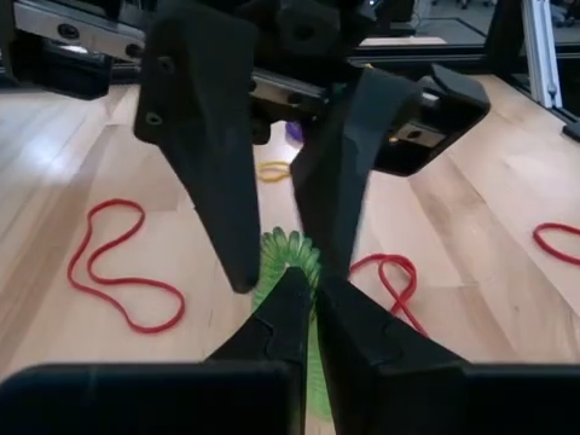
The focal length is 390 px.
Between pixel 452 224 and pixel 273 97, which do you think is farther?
pixel 452 224

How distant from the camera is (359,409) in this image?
66mm

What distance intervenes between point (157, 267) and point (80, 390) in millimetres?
214

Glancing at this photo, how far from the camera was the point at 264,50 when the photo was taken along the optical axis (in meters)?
0.143

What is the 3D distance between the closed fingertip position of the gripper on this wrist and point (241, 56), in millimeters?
72

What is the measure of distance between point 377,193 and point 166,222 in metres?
0.159

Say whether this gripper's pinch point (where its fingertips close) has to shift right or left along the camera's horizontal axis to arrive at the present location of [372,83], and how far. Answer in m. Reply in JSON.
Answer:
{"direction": "right", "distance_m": 0.022}

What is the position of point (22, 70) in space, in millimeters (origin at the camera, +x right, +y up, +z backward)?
(-98, 54, -139)

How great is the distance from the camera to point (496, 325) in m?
0.209

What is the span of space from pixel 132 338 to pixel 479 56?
533 millimetres

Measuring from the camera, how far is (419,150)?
0.193 metres

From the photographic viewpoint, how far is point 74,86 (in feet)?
0.493

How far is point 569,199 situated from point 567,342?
0.145 metres

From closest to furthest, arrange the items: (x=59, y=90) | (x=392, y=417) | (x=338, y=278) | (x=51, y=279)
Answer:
(x=392, y=417) < (x=338, y=278) < (x=59, y=90) < (x=51, y=279)

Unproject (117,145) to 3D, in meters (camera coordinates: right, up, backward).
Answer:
(-0.160, 0.067, -0.358)

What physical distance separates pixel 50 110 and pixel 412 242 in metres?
0.405

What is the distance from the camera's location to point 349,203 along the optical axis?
0.125 m

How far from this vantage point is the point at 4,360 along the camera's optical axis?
18.6cm

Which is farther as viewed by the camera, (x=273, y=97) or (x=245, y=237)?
(x=273, y=97)

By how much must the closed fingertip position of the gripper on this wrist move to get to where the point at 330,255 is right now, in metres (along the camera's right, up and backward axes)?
(0.006, 0.009, -0.008)

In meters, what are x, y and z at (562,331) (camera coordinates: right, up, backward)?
(0.143, -0.060, -0.207)

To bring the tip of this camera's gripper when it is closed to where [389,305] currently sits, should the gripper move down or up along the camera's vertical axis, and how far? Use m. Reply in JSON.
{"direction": "down", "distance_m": 0.029}

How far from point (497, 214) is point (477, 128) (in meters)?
0.146

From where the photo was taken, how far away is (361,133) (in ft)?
0.445

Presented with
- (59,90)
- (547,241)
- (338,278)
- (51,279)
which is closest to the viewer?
(338,278)

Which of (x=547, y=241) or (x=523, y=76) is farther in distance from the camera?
(x=523, y=76)

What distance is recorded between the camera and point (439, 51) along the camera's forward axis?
1.743 feet
